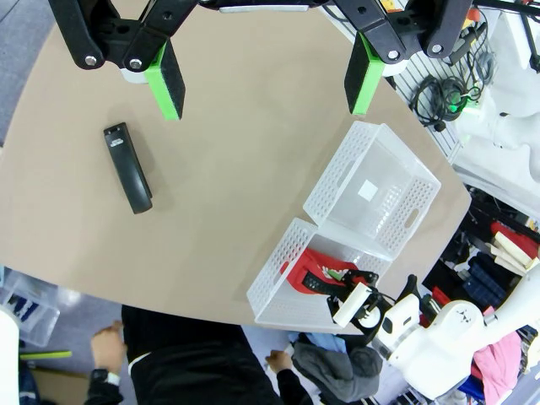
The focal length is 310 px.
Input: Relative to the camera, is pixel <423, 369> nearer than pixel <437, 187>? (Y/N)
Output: Y
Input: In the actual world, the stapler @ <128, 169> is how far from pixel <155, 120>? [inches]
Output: 3.1
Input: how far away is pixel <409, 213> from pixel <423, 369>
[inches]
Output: 15.0
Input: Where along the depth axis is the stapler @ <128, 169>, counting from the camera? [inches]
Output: 14.4
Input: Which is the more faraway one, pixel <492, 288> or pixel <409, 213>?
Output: pixel <492, 288>
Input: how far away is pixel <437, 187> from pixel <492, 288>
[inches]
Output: 57.4
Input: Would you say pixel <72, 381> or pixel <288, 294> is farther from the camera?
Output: pixel <72, 381>
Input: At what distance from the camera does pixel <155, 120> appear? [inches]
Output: 15.4
